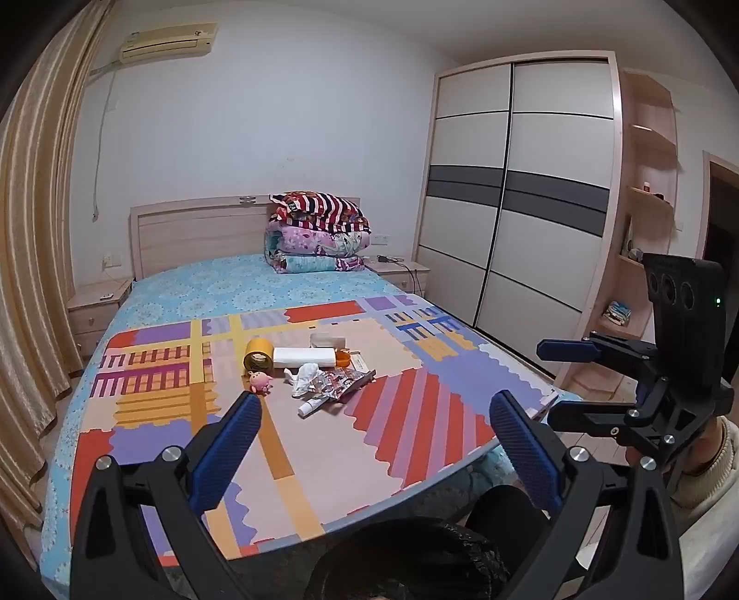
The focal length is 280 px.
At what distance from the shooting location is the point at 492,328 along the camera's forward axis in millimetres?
2079

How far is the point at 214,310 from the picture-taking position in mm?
1131

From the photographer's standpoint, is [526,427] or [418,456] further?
[418,456]

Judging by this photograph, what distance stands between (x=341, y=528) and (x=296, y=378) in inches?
9.45

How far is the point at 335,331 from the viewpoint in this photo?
1.873 ft

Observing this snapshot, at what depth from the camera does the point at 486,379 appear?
484mm

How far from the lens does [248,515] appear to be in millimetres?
213

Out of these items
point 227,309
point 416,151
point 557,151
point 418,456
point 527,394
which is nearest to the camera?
point 418,456

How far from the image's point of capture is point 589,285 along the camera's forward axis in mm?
1363

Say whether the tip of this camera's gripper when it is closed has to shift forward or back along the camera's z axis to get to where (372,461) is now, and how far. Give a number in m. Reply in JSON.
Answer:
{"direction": "forward", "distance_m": 0.178}

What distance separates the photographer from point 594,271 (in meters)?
1.320

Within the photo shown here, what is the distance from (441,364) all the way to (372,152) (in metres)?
2.140

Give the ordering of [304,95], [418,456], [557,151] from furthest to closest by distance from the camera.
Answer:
[304,95]
[557,151]
[418,456]

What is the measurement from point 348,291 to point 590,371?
6.184 feet

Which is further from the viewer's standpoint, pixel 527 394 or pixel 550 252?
pixel 550 252

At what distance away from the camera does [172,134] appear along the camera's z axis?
1.248 meters

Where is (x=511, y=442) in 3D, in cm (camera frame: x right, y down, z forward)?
(4.8, 4.6, 8.7)

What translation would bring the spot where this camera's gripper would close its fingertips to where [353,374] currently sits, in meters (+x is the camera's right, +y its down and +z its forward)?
(-0.036, 0.056, 0.302)

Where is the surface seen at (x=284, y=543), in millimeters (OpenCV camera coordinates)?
(-89, 217, 194)

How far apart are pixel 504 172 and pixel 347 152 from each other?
122.6cm

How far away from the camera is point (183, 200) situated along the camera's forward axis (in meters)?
1.504

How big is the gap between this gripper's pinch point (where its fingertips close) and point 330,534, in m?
0.208

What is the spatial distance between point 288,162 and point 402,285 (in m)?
1.320

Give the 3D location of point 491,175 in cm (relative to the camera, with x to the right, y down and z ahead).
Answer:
(86.9, -106.8, 183.7)

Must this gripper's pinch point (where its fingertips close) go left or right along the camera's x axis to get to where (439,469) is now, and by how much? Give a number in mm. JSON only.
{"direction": "right", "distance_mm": 76}

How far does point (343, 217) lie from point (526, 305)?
4.578 feet

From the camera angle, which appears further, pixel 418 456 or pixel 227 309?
pixel 227 309
